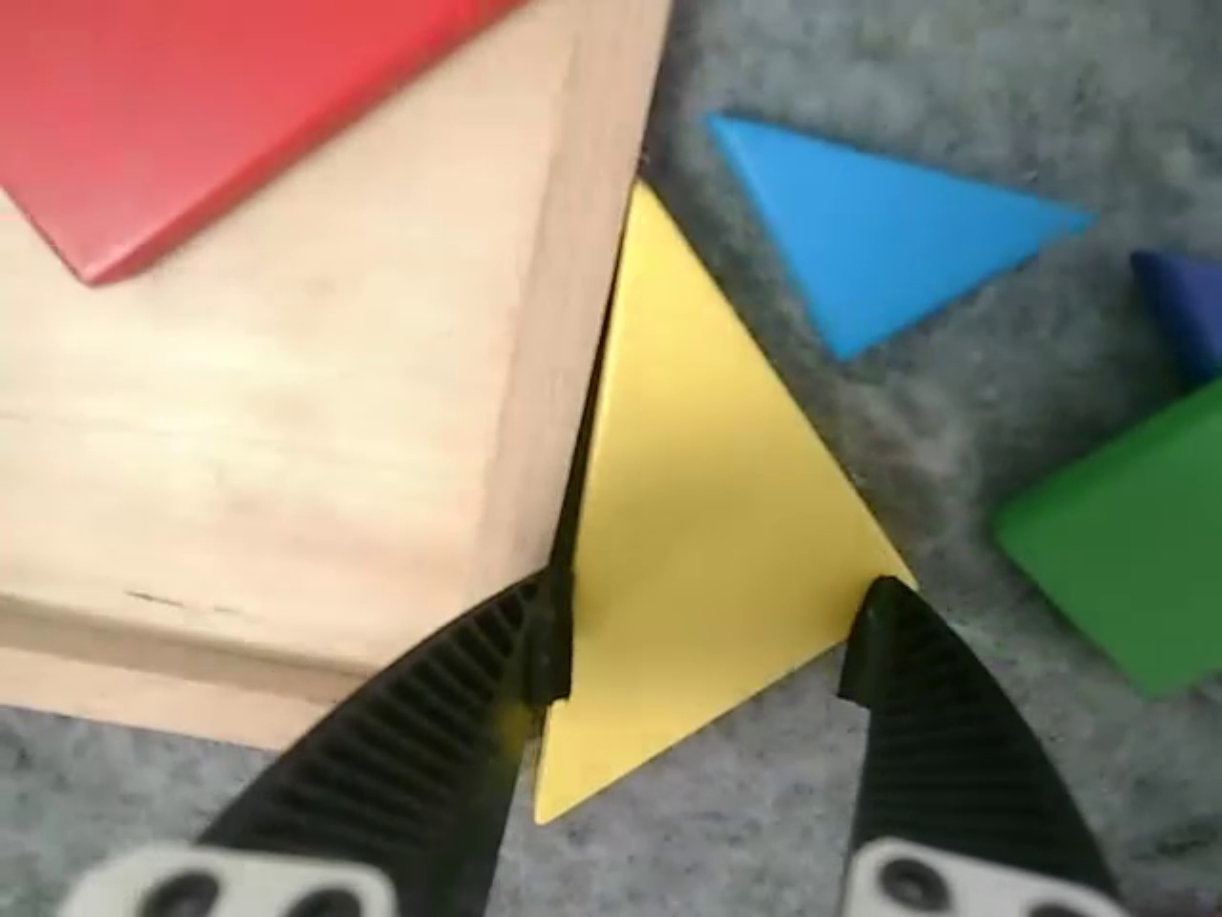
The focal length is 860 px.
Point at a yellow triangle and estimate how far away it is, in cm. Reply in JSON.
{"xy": [707, 480], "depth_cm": 11.6}
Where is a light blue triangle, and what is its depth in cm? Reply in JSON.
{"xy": [879, 218], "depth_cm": 10.6}
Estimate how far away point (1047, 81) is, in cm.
10.9
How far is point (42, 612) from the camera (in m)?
0.126
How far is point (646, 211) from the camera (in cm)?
10.5
